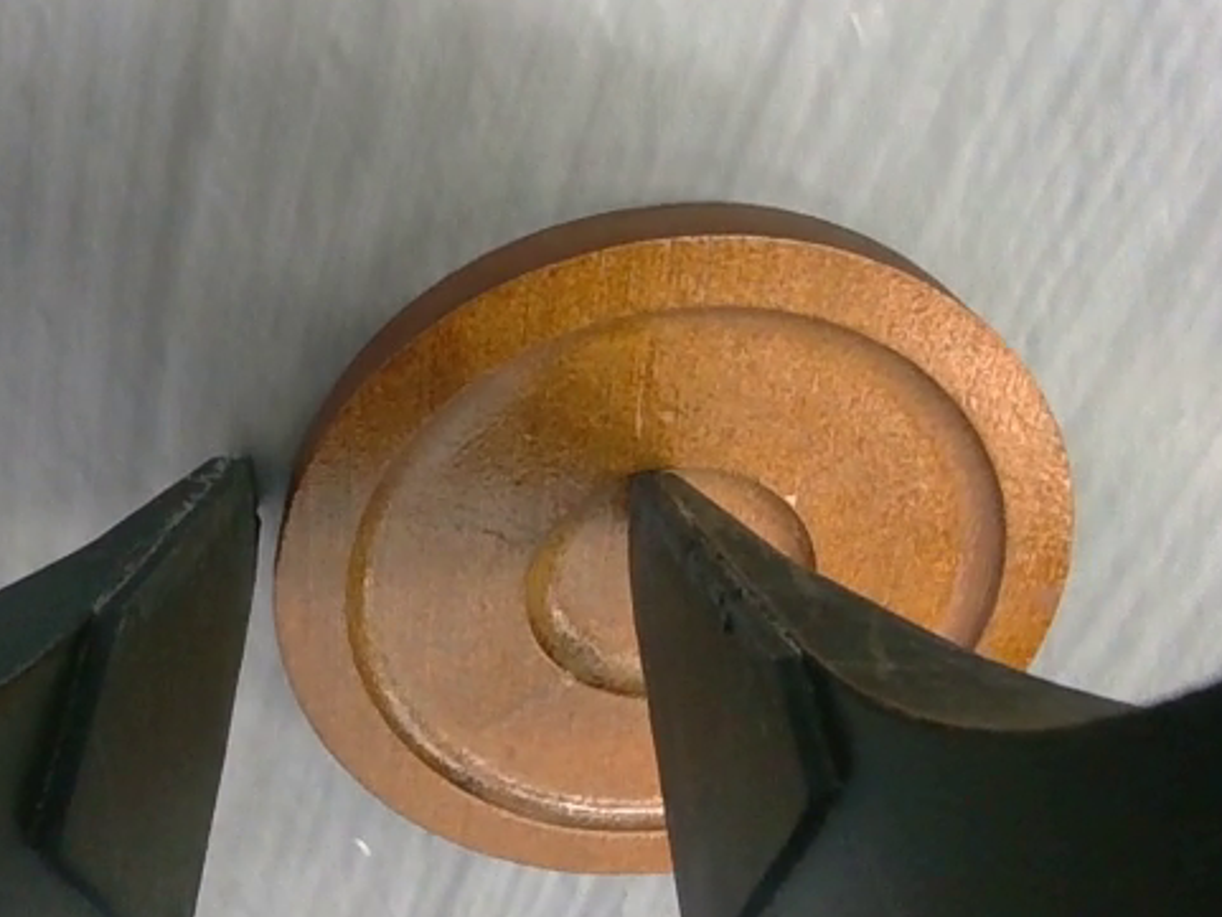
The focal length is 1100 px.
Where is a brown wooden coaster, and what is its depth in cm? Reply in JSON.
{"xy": [715, 341], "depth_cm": 13.8}
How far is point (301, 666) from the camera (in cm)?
15.5
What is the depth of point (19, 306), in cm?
13.9
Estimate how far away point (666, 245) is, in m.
0.13
